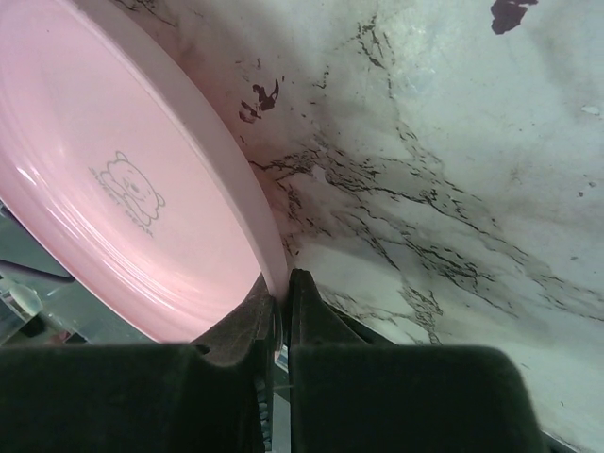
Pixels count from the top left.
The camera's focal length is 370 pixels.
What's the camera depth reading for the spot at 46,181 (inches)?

8.2 in

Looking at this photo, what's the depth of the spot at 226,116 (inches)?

5.8 in

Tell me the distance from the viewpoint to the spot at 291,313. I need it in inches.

3.8 in

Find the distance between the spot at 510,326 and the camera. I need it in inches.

5.3 in

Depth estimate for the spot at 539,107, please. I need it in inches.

3.5 in

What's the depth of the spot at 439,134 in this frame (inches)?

4.2 in

